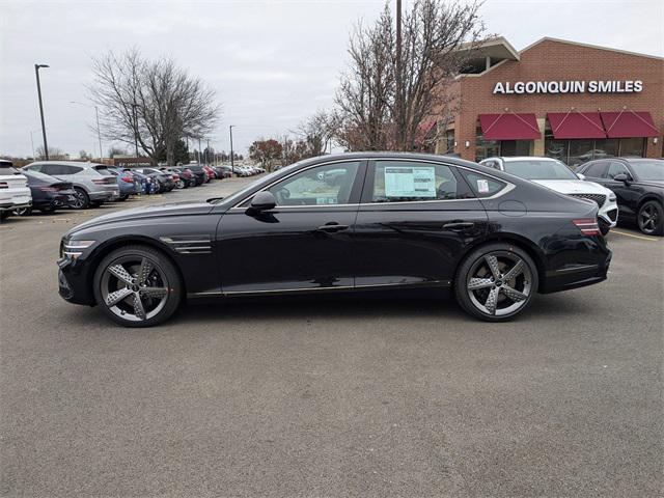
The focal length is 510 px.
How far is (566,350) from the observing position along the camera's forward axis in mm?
4152

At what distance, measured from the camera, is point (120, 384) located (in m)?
3.59

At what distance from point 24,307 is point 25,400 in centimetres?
259

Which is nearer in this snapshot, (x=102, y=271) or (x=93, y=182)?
(x=102, y=271)

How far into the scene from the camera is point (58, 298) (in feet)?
19.4

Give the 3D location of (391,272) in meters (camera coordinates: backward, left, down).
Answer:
(-4.80, -0.56, 0.22)

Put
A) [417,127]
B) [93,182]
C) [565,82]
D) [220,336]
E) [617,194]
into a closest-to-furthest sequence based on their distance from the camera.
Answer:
[220,336]
[617,194]
[417,127]
[93,182]
[565,82]

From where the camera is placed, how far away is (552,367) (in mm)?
3799

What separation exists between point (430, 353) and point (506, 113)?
86.0ft

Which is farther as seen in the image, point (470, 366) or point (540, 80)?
point (540, 80)

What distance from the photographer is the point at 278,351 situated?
4.16 metres

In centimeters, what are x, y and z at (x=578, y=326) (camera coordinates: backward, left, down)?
(-474, -228, 72)

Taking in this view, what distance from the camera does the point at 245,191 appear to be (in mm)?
4844

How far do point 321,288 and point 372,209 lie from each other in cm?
88

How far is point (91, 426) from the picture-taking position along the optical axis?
3.03 meters

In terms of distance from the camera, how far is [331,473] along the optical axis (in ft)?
8.42

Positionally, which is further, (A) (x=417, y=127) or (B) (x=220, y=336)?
(A) (x=417, y=127)

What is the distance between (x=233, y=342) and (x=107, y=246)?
4.97 feet

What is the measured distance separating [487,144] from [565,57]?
19.5 feet

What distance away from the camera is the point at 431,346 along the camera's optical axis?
4246mm

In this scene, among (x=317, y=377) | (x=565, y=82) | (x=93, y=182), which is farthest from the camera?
(x=565, y=82)

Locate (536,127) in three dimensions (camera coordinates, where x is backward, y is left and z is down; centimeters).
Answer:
(-2736, -1094, -651)

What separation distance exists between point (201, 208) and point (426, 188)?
2.15 metres
